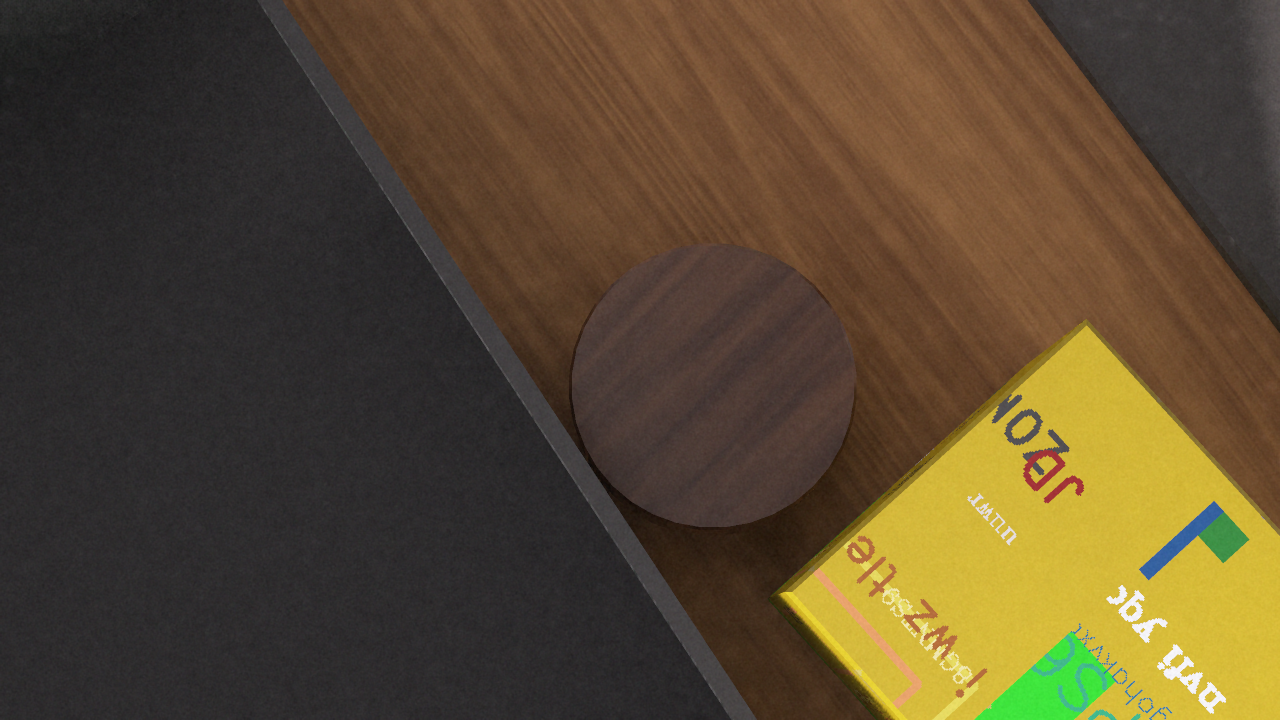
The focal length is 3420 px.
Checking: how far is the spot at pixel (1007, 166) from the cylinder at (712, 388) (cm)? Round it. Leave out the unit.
8
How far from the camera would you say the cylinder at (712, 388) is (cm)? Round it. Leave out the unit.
59
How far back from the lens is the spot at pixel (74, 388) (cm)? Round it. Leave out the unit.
62
